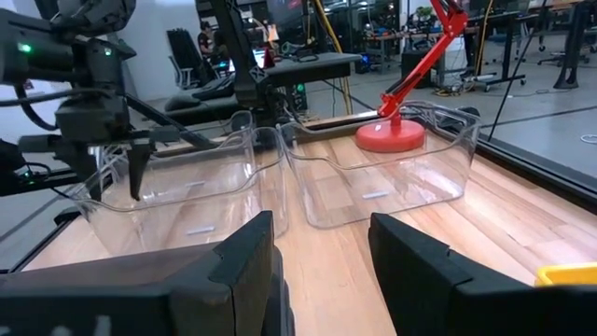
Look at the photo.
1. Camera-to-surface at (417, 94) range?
The z-distance from the camera to the surface at (417, 94) is 4186 mm.
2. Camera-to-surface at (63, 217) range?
The z-distance from the camera to the surface at (63, 217) is 523 mm.
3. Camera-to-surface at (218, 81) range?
The z-distance from the camera to the surface at (218, 81) is 1215 mm.
